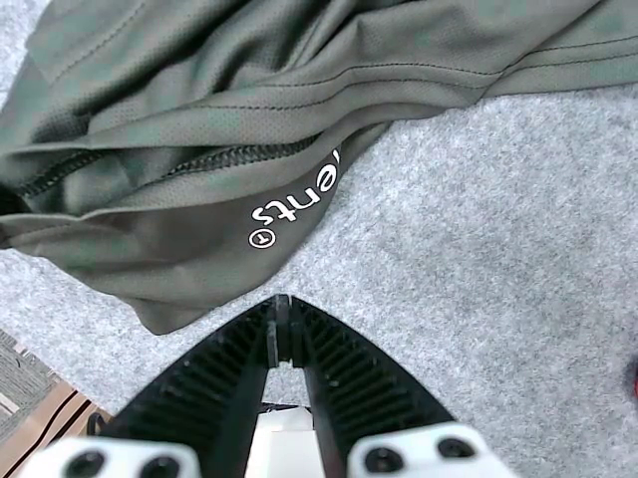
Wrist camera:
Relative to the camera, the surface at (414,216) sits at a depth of 23cm.
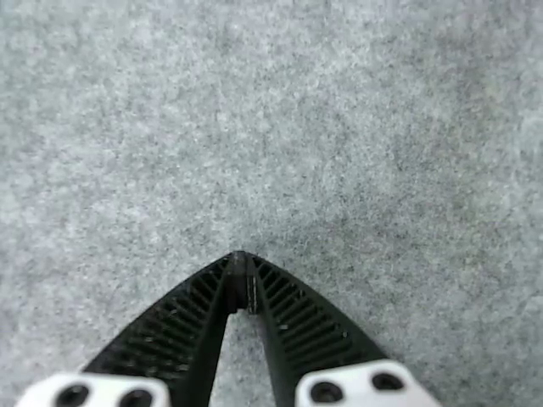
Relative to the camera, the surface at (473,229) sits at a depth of 13cm.
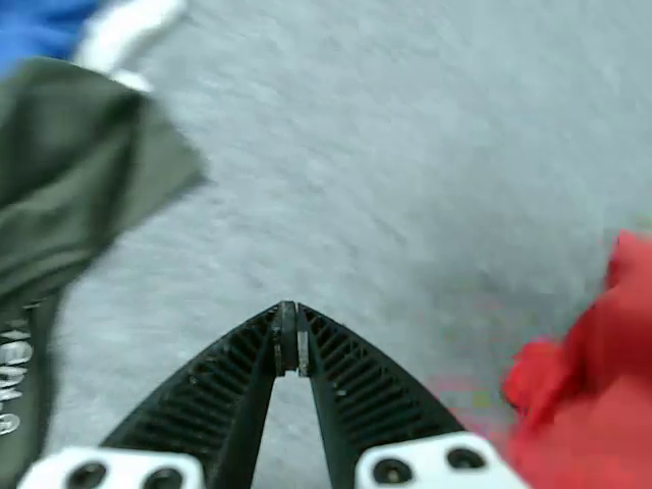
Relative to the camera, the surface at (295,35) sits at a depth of 35cm.
